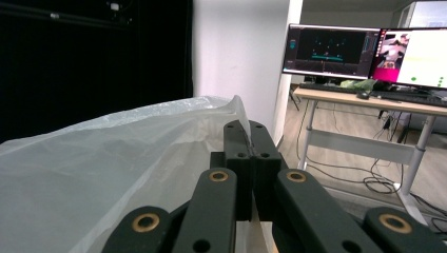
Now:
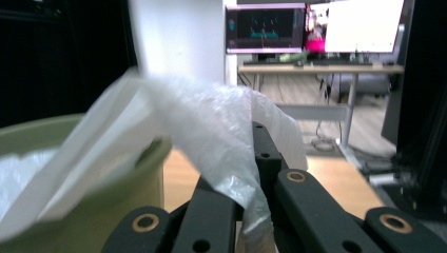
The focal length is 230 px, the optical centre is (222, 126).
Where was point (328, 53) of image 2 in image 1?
[400, 84]
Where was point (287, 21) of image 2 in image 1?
[355, 46]
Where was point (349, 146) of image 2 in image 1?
[411, 194]
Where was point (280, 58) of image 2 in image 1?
[341, 83]
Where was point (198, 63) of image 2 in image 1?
[251, 79]
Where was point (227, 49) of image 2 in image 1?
[284, 68]
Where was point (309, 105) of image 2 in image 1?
[366, 138]
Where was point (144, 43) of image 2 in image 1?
[202, 54]
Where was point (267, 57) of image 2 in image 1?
[326, 81]
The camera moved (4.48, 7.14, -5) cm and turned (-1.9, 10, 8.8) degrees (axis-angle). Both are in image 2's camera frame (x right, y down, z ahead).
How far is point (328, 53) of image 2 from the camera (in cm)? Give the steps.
Match in image 1: (400, 84)
Lens distortion: small
Corrected for the turn = (400, 84) rotated by (1.9, -10, -8.8) degrees = (336, 60)
Disparity in x = 336 - 328 = 8 px, too small to triangulate
Estimated depth ~ 171.6 cm
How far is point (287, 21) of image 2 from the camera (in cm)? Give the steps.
Match in image 1: (355, 46)
Lens distortion: small
Corrected for the turn = (355, 46) rotated by (1.9, -10, -8.8) degrees = (294, 28)
Disparity in x = 294 - 287 = 7 px, too small to triangulate
Estimated depth ~ 172.7 cm
